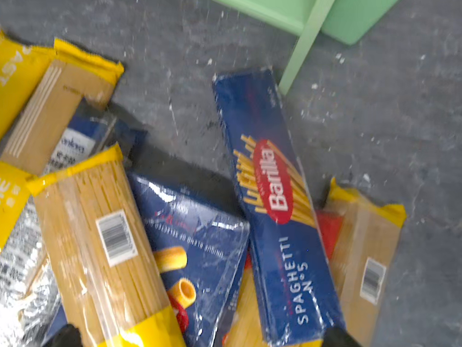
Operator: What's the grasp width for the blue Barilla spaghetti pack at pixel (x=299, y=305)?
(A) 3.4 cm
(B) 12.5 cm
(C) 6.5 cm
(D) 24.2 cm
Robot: C
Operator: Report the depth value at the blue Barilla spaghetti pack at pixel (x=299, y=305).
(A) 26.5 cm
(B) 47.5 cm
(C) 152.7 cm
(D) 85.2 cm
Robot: A
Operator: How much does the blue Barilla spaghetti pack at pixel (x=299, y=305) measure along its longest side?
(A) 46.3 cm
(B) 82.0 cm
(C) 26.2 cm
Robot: C
